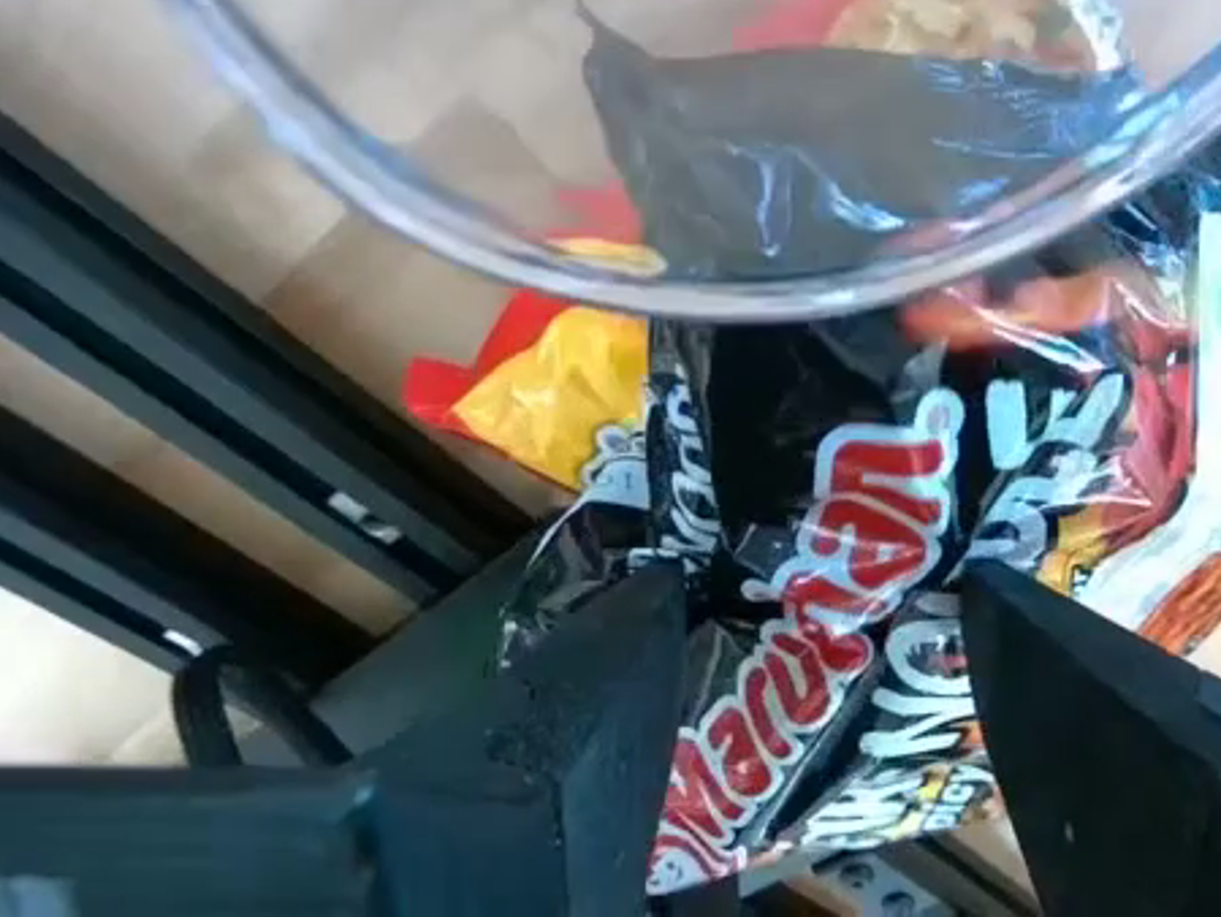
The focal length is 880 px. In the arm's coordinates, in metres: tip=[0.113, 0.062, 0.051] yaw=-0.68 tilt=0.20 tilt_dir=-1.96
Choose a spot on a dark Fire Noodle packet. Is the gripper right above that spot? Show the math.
Dark Fire Noodle packet: pixel (921, 565)
Spot straight below the gripper: (821, 589)
Error right in the image ~ 0.011 m
Error up in the image ~ 0.007 m
Image right, in the arm's axes = (cos(yaw), sin(yaw)) = (cos(-0.68), sin(-0.68)) = (0.778, -0.629)
Image up, in the arm's axes = (-sin(yaw), cos(yaw)) = (0.629, 0.778)
Move = error right * image right + error up * image up = 0.011 * (0.778, -0.629) + 0.007 * (0.629, 0.778) = (0.013, -0.001) m
Goal = tip + move = (0.113, 0.062) + (0.013, -0.001) = (0.126, 0.061) m
Distance to move = sqrt(0.013**2 + (-0.001)**2) = 0.013 m
Lined up (within 0.02 m)? 0.013 < 0.02, so yes
